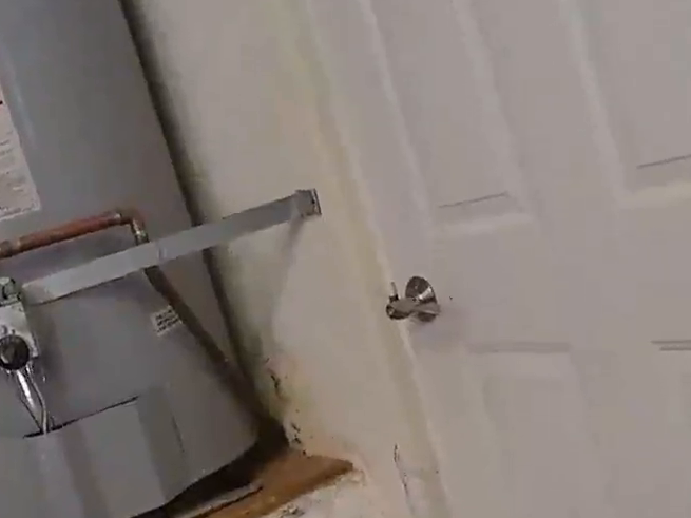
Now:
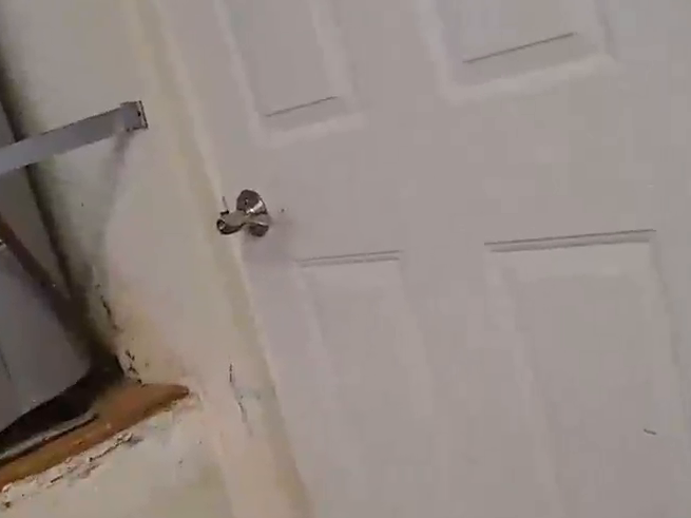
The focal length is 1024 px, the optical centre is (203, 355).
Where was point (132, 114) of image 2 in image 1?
[306, 201]
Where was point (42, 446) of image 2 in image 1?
[210, 515]
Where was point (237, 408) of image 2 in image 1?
[401, 487]
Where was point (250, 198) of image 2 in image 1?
[419, 285]
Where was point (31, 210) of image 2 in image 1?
[207, 289]
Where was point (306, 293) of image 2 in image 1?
[475, 381]
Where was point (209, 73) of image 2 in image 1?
[382, 165]
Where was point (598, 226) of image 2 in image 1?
out of view
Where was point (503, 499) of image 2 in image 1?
out of view
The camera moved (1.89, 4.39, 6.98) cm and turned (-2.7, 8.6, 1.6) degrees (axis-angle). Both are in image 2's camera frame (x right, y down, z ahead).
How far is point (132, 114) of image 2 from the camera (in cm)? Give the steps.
In image 1: (306, 201)
Lens distortion: small
With the camera's turn undone = (306, 201) rotated by (2.7, -8.6, -1.6) degrees = (147, 151)
Shift in y = 151 − 114 = 37 px
Pixels from centre = 151 − 355 = -204 px
Depth = (focal length × move down − pixels from centre × move ahead) / shift = (1024 × 4.39 − (-204) × 6.98) / 37 = (4495.36 − (-1423.92)) / 37 = 5919.28 / 37 = 160.0 cm
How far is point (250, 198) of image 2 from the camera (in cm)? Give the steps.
In image 1: (419, 285)
Lens distortion: small
With the camera's turn undone = (419, 285) rotated by (2.7, -8.6, -1.6) degrees = (260, 234)
Shift in y = 234 − 198 = 36 px
Pixels from centre = 234 − 355 = -121 px
Depth = (focal length × move down − pixels from centre × move ahead) / shift = (1024 × 4.39 − (-121) × 6.98) / 36 = (4495.36 − (-844.58)) / 36 = 5339.94 / 36 = 148.3 cm
